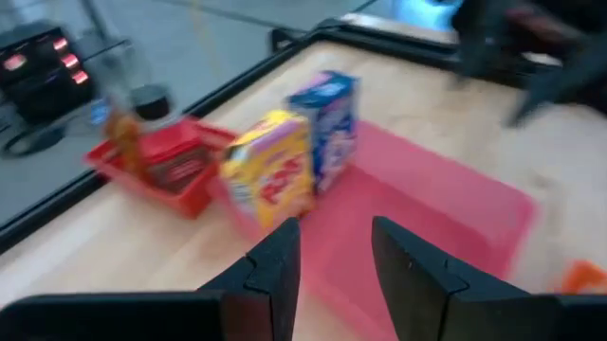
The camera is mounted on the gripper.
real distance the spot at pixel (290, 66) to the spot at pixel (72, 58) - 7.0 feet
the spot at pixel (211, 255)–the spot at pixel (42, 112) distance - 7.7 feet
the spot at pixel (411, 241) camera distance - 0.3 feet
